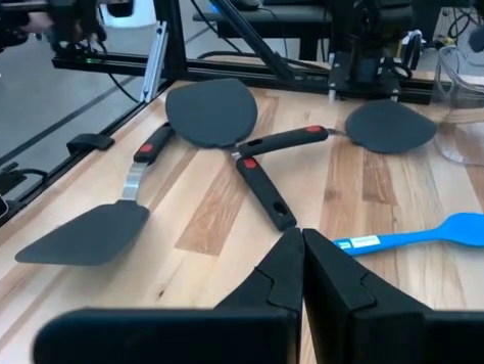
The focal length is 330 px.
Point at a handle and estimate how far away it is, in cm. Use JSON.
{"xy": [309, 134], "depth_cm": 41.7}
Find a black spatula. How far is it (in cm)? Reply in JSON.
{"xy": [85, 243], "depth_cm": 27.8}
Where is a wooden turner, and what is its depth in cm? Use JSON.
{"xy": [465, 116], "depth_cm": 44.3}
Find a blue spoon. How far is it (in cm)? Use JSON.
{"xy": [476, 230], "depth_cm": 32.5}
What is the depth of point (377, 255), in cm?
31.6
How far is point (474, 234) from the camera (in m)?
0.32
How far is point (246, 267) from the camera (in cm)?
30.3
